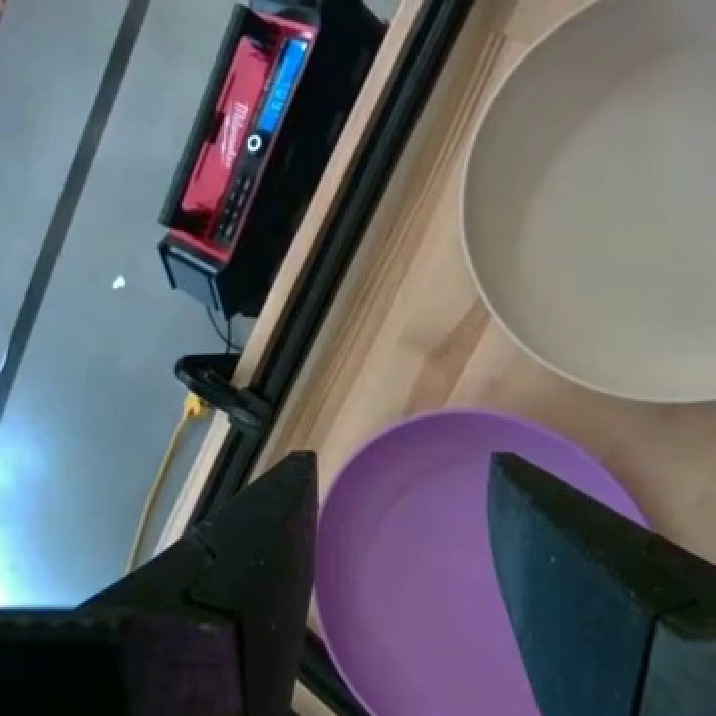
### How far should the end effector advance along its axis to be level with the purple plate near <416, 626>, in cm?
About 21.1 cm.

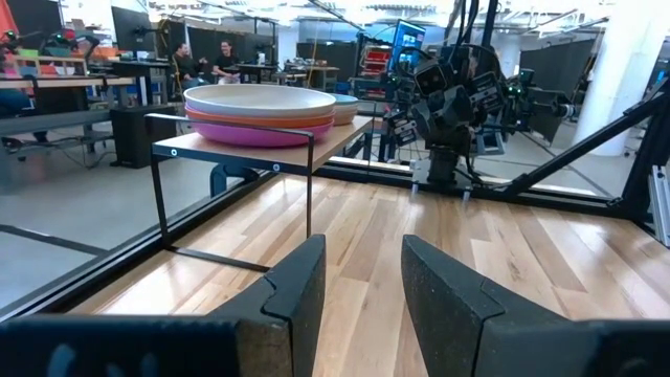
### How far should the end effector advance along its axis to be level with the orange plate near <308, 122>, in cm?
About 30.4 cm.

